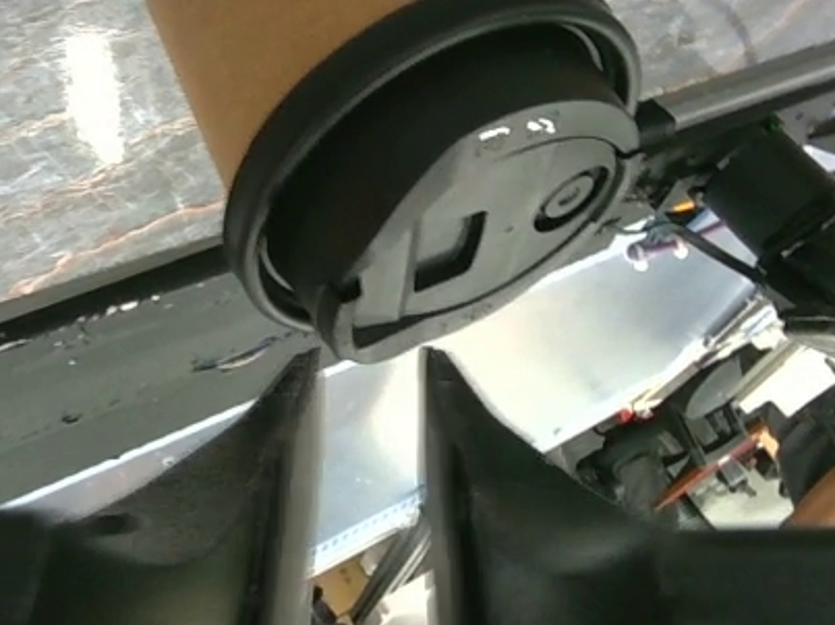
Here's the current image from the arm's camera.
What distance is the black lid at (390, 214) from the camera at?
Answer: 12.8 cm.
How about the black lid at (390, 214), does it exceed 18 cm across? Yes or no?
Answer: No.
